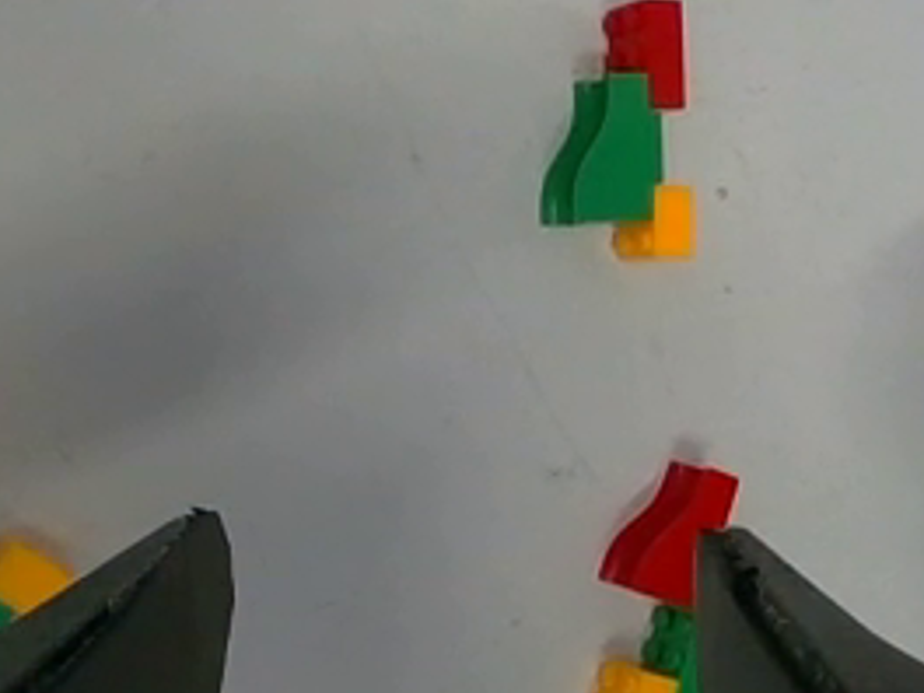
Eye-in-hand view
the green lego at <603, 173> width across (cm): 2
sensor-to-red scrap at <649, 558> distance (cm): 30
